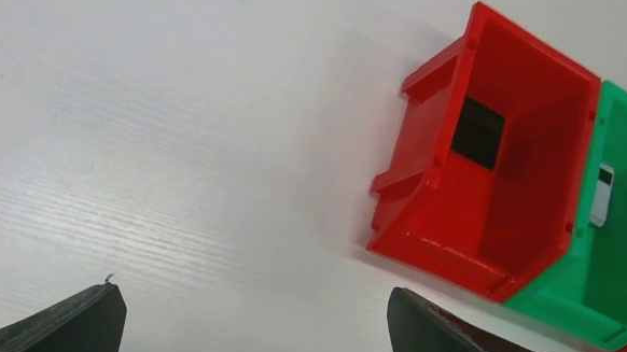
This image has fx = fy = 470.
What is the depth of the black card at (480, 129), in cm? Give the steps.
Real size ≈ 4.9 cm
Opposite edges: (471, 160), (487, 107)
Size in pixels = √((487 - 471)² + (160 - 107)²) = 55 px
Depth = focal length × real size / size in pixels = 470 × 4.9 / 55 = 41.9 cm
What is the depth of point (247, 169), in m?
0.336
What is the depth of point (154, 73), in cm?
32.3
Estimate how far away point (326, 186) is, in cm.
35.4
